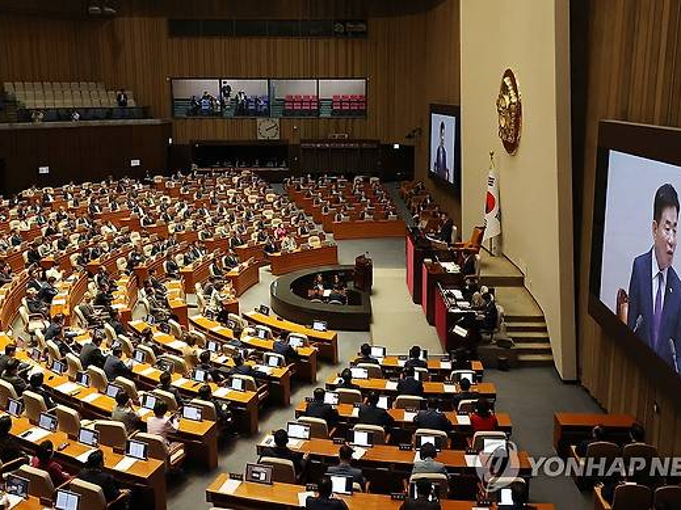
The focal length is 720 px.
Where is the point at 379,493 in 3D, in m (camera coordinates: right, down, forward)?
(0.47, 2.84, 8.57)

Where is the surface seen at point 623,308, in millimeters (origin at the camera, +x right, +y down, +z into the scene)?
(3846, 731, 9910)

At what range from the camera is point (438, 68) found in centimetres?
3141

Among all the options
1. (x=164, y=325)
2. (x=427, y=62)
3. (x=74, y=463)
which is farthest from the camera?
(x=427, y=62)

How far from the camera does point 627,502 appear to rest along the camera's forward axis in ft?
24.5

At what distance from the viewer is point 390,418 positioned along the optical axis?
961 centimetres

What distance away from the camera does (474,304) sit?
46.1 ft

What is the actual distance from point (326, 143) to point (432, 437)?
29.8 metres

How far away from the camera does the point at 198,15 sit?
36.6m

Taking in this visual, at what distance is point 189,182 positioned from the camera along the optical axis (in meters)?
32.6

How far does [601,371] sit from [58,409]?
818cm

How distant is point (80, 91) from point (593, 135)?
28.6 meters

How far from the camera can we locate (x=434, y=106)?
2917 cm

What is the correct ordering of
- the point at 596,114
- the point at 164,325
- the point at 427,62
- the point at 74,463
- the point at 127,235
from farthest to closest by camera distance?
1. the point at 427,62
2. the point at 127,235
3. the point at 164,325
4. the point at 596,114
5. the point at 74,463

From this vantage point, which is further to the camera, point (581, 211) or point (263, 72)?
point (263, 72)

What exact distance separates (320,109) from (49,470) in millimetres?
32334

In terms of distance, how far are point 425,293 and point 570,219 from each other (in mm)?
4576

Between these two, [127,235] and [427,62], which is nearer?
[127,235]

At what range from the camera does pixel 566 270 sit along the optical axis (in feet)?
41.3

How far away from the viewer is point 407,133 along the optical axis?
1488 inches

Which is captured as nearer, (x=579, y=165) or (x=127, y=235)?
(x=579, y=165)

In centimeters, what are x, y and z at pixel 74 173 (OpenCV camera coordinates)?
(-1212, -370, 3220)

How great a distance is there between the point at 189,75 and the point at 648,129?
31435 mm
